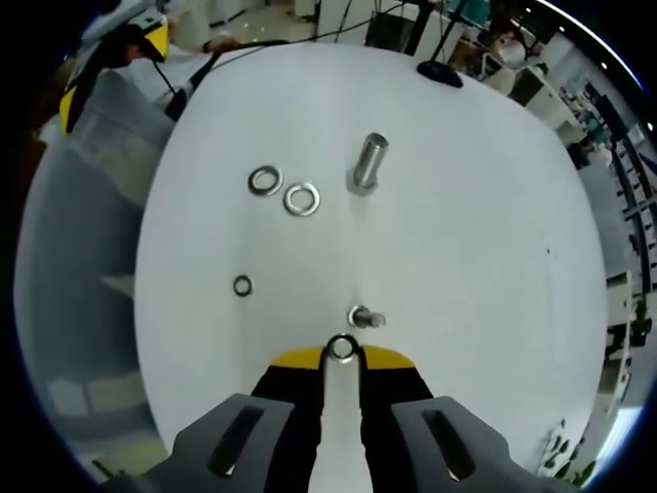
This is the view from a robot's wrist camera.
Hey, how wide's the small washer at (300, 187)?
3.4 centimetres.
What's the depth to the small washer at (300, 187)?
20.3 centimetres.
